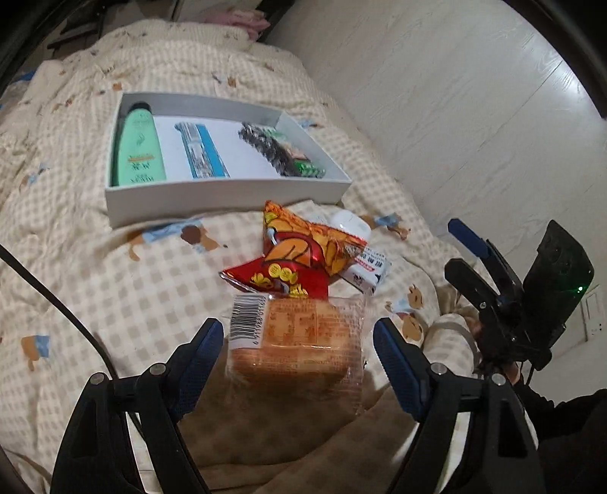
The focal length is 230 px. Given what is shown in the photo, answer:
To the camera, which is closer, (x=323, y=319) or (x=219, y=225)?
(x=323, y=319)

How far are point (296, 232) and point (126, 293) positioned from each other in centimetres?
12.5

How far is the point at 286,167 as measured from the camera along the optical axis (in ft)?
0.899

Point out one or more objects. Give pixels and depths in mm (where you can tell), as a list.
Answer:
- wrapped bread [296,338]: 116 mm
- checked quilt [95,274]

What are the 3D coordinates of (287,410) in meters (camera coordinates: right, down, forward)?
(-0.006, 0.089, 0.117)

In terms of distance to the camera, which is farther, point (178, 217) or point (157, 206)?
point (178, 217)

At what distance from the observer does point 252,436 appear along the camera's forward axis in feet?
0.338

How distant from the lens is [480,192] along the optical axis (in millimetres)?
500

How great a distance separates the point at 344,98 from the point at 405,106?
30.1 cm

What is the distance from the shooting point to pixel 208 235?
17.3 cm

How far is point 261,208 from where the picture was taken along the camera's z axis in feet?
0.731

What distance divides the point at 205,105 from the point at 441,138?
2.191 ft

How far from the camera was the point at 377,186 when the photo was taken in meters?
0.330

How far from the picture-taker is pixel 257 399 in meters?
0.118

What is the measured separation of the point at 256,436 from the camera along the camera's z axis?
0.340 feet

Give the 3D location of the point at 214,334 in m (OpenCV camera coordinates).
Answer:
(-0.038, 0.034, 0.099)

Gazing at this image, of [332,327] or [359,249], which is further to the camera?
[359,249]

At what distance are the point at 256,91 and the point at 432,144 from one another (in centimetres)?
54.9
